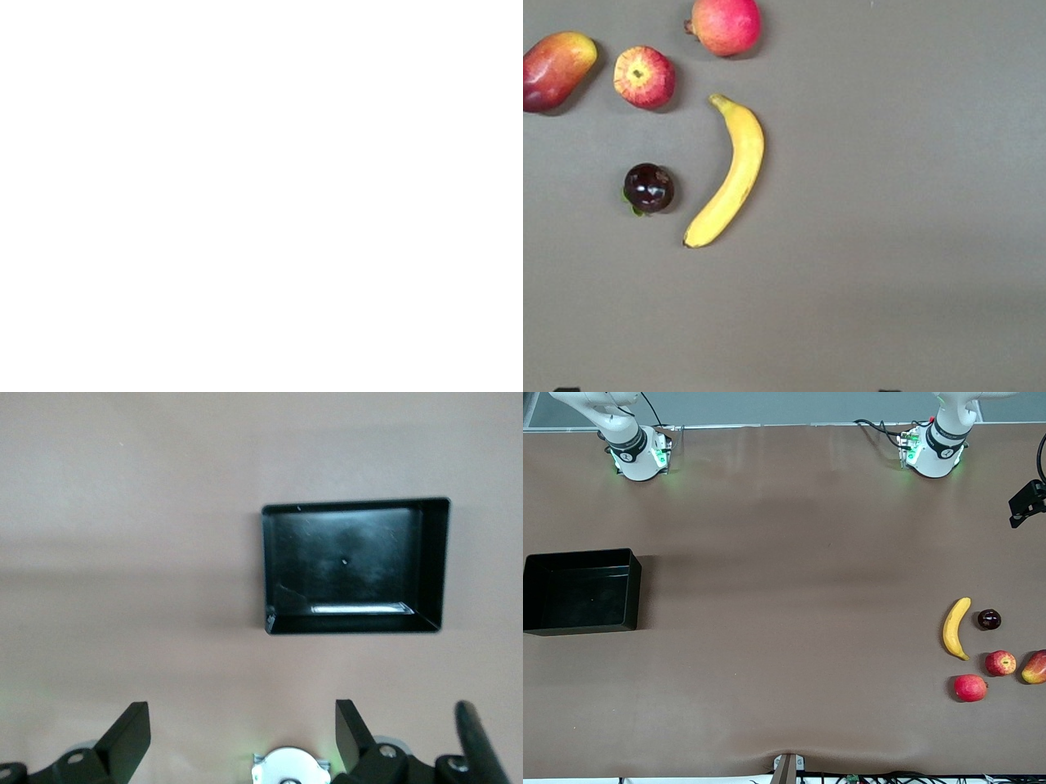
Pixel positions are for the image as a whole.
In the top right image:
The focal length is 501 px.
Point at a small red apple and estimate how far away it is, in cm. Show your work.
Pixel: (643, 76)
Opposite edges: (644, 46), (644, 109)
Size in the image = 109 - 46 = 63 px
Physical size: about 6.8 cm
Distance from the camera = focal length * physical size / size in the image = 501 * 6.8 / 63 = 54.1 cm
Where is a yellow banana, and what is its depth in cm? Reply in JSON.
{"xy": [729, 178], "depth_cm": 60.0}
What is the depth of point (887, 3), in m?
0.600
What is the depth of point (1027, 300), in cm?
63.2
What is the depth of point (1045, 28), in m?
0.596
